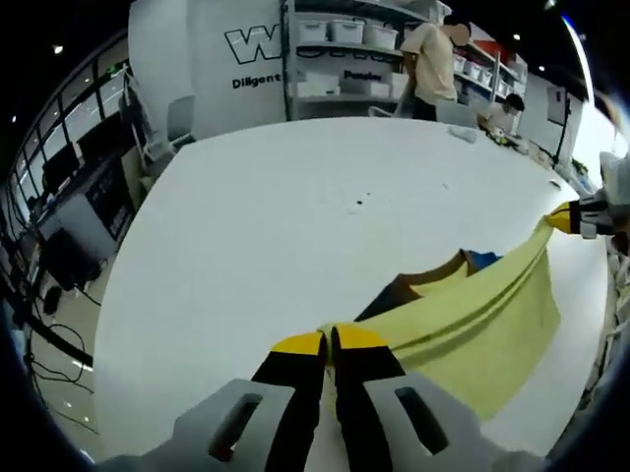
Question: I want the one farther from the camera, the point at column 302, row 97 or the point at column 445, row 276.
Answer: The more distant is the point at column 302, row 97.

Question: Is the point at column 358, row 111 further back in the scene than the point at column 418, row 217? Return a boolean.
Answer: True

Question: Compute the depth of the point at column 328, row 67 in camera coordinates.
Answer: It's about 6.0 feet away.

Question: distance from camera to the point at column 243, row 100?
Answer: The point at column 243, row 100 sits about 6.0 feet away.

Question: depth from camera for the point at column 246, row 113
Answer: It's about 6.4 feet away.

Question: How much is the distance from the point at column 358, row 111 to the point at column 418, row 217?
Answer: About 7.8 feet.

